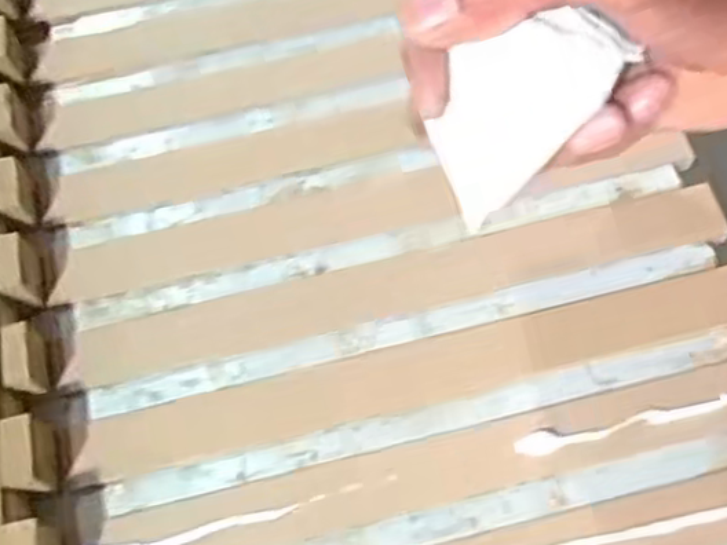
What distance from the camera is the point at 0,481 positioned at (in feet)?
0.86

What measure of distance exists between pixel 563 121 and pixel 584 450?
0.333 ft

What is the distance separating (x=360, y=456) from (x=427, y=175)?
0.10 m

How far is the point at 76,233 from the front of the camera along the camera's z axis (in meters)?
0.32

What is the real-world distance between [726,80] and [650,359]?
0.294ft

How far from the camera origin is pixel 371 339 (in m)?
0.29

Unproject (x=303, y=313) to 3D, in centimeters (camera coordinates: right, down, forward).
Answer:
(-2.0, 1.4, 30.0)

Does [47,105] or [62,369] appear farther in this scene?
[47,105]

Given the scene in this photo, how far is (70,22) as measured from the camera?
0.36m

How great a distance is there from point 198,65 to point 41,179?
74 mm

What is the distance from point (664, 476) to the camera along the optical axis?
268mm

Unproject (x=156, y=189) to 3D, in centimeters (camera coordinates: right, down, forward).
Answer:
(-7.5, -3.0, 32.5)

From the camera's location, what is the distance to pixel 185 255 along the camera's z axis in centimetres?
31.3

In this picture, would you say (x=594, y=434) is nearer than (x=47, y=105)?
Yes

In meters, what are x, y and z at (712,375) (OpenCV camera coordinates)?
(0.111, 0.033, 0.280)

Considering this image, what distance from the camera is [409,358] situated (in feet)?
0.95

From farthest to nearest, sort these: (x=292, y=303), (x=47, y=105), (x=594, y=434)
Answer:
(x=47, y=105) → (x=292, y=303) → (x=594, y=434)

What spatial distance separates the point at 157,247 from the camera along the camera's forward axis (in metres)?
0.32

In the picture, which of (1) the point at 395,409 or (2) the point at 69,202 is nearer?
(1) the point at 395,409

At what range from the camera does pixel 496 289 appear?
29.8 cm

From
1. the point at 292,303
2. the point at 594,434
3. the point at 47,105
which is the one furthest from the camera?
the point at 47,105
